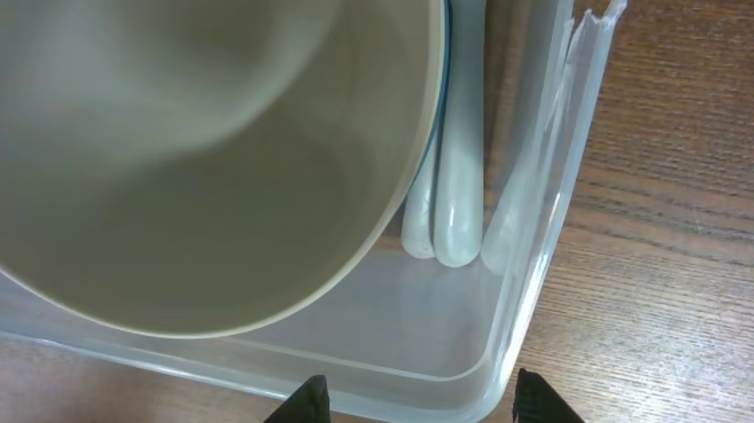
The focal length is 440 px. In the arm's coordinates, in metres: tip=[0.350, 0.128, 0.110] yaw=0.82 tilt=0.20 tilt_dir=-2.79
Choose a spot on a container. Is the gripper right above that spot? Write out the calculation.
Container: at (437, 307)
Spot straight below the gripper: (456, 238)
Offset right in the picture: about -0.009 m
Offset up in the picture: about -0.040 m
Picture right, in the arm's axes = (cos(yaw), sin(yaw)) = (cos(0.82), sin(0.82)) = (0.682, 0.731)
Picture up, in the arm's axes = (-sin(yaw), cos(yaw)) = (-0.731, 0.682)
Move = offset right * picture right + offset up * picture up = -0.009 * (0.682, 0.731) + (-0.040) * (-0.731, 0.682) = (0.023, -0.034) m
New position = tip + move = (0.350, 0.128) + (0.023, -0.034) = (0.373, 0.094) m
Length of the move = sqrt(0.023^2 + (-0.034)^2) = 0.041 m
Lined up (within 0.02 m)? 0.041 >= 0.02, so no
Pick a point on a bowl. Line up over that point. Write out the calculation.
Bowl: at (210, 125)
Spot straight below the gripper: (456, 238)
Offset right in the picture: about -0.104 m
Offset up in the picture: about 0.049 m
Picture right, in the arm's axes = (cos(yaw), sin(yaw)) = (cos(0.82), sin(0.82)) = (0.682, 0.731)
Picture up, in the arm's axes = (-sin(yaw), cos(yaw)) = (-0.731, 0.682)
Move = offset right * picture right + offset up * picture up = -0.104 * (0.682, 0.731) + 0.049 * (-0.731, 0.682) = (-0.107, -0.043) m
New position = tip + move = (0.350, 0.128) + (-0.107, -0.043) = (0.243, 0.085) m
Length of the move = sqrt((-0.107)^2 + (-0.043)^2) = 0.115 m
Lined up already (within 0.02 m)? 0.115 >= 0.02, so no
